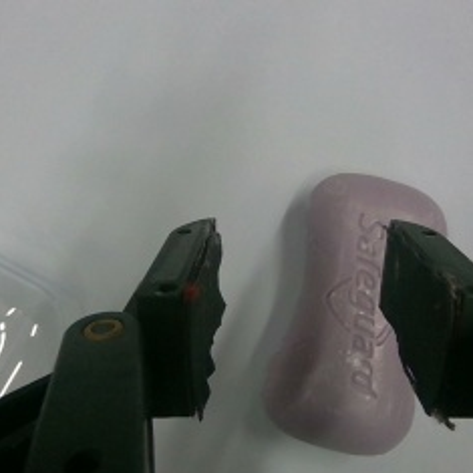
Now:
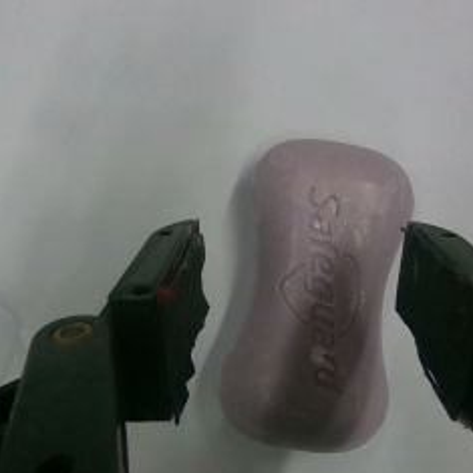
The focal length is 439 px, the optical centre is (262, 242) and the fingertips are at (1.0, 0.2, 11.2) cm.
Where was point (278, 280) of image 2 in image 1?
[325, 291]
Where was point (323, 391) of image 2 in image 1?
[358, 394]
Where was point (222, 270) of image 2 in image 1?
[271, 281]
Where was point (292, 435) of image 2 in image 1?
[327, 434]
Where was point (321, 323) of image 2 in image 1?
[361, 331]
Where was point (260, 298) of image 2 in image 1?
[308, 305]
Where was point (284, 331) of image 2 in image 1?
[327, 335]
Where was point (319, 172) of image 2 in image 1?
[367, 201]
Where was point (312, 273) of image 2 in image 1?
[356, 287]
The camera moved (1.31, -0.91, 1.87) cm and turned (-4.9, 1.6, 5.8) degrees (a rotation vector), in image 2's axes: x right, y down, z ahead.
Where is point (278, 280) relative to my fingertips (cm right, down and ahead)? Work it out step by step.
Match in image 1: (325, 291)
Lens distortion: small
Without the rotation = (325, 291) rotated by (4.9, -1.6, -5.8) degrees = (315, 247)
Parallax in x = 315 - 278 = 37 px
Pixels from centre = 315 - 262 = 53 px
Depth = (focal length × move right - pixels from centre × move ahead) / parallax = (439 × 1.31 - 53 × 1.87) / 37 = (575.09 - 99.11) / 37 = 475.98 / 37 = 12.9 cm
Right of the camera = (x - centre x) × depth / focal length = (278 - 262) × 12.9 / 439 = 0.5 cm
Down from the camera = (y - centre y) × depth / focal length = (280 - 242) × 12.9 / 439 = 1.1 cm
From the fingertips = (right, down, depth) - fingertips = (0.5, 1.1, 12.9) - (1.0, 0.2, 11.2) = (-0.5, 0.9, 1.7) cm
Would closing now pinch that exact spot? maybe
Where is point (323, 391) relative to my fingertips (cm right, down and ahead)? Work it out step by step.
Match in image 1: (358, 394)
Lens distortion: small
Without the rotation = (358, 394) rotated by (4.9, -1.6, -5.8) degrees = (356, 343)
Parallax in y = 343 - 391 = -48 px
Pixels from centre = 343 - 242 = 101 px
Depth = (focal length × move down - pixels from centre × move ahead) / parallax = (439 × (-0.91) - 101 × 1.87) / (-48) = (-399.49 - 188.87) / (-48) = -588.36 / (-48) = 12.3 cm
Right of the camera = (x - centre x) × depth / focal length = (323 - 262) × 12.3 / 439 = 1.7 cm
Down from the camera = (y - centre y) × depth / focal length = (391 - 242) × 12.3 / 439 = 4.2 cm
From the fingertips = (right, down, depth) - fingertips = (1.7, 4.2, 12.3) - (1.0, 0.2, 11.2) = (0.7, 4.0, 1.1) cm
Would closing now pinch that exact spot? no
